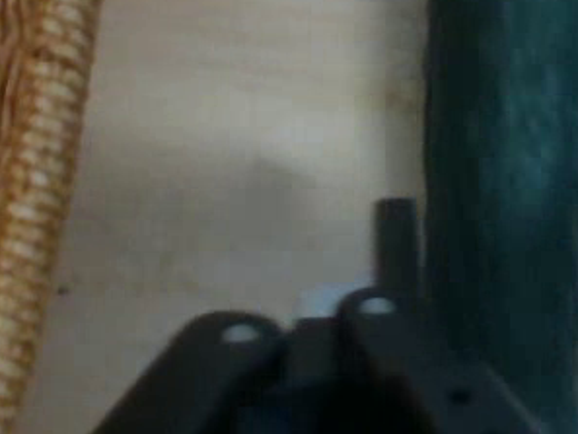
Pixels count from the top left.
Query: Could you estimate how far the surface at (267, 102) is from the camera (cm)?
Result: Approximately 26.4 centimetres.
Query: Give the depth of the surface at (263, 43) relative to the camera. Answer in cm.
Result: Somewhere near 26.5 centimetres.
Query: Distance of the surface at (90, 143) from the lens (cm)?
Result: Roughly 26.3 centimetres.
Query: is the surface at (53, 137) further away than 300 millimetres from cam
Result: no
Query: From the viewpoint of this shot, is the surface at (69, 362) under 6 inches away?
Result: no
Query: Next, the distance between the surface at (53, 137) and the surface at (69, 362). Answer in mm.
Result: About 85 millimetres, straight-line.
